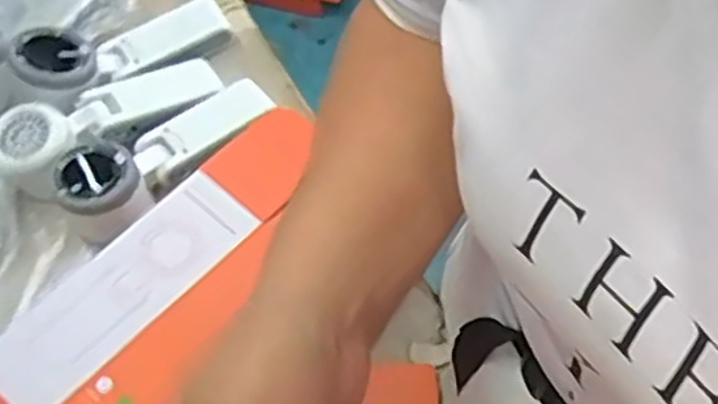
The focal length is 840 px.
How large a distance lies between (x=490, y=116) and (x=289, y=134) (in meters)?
0.376

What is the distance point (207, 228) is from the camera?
568 millimetres

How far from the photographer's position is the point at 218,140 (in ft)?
2.191

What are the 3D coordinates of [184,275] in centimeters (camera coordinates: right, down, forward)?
(-10.5, 4.7, 55.4)

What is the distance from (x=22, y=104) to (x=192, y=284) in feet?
0.747

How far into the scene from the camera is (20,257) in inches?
25.62

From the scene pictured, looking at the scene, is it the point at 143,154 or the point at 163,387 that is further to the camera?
the point at 143,154

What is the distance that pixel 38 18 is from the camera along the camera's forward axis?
0.714m

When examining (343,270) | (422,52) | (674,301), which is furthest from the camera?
(422,52)

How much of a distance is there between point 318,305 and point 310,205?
0.047 m

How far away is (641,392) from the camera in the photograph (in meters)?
0.228

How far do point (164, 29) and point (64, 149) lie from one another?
13.5 cm

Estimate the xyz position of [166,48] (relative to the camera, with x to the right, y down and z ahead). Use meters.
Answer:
(-0.146, -0.119, 0.717)

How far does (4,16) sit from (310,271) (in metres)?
0.460

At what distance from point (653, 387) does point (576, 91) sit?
0.285 ft

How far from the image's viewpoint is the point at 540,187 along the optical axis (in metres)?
0.246

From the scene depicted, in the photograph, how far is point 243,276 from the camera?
1.800 feet

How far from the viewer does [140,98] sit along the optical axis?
2.244 feet

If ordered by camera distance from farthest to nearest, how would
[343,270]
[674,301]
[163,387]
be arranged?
[163,387] → [343,270] → [674,301]

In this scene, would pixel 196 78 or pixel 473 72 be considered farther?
pixel 196 78

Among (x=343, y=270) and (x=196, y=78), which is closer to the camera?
(x=343, y=270)

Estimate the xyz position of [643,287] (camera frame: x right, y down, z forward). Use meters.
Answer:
(0.080, 0.024, 0.225)

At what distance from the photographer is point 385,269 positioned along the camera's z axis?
0.340 metres
